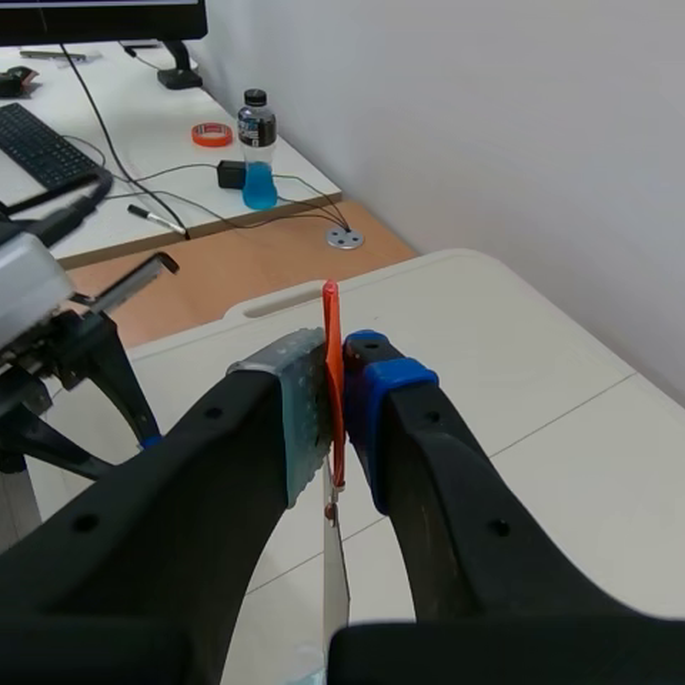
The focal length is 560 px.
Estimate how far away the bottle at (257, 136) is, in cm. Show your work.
True size ≈ 22.5 cm
Edge pixels: (256, 89), (259, 208)
Apparent size = √((259 - 256)² + (208 - 89)²) = 119 px
Depth = focal length · true size / apparent size = 560 · 22.5 / 119 = 105.9 cm
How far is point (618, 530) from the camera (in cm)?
46.0
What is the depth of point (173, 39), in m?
1.273
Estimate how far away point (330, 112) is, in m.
1.140
